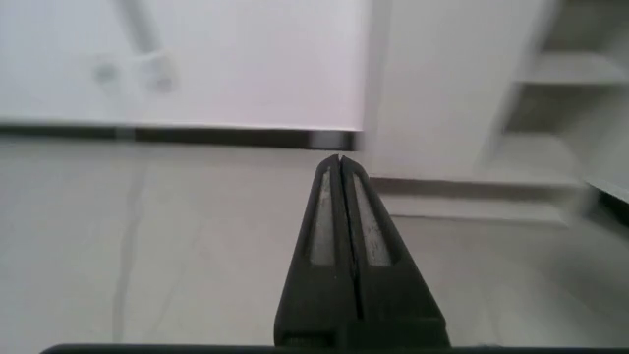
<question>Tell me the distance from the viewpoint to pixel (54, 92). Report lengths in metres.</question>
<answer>0.824 m</answer>
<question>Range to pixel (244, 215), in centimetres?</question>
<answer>72.3 cm</answer>
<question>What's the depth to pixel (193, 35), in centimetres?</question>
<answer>69.5 cm</answer>
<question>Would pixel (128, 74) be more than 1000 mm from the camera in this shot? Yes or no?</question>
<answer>no</answer>
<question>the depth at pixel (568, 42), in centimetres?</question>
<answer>61.0 cm</answer>
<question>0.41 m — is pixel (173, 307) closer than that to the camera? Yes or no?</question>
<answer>no</answer>
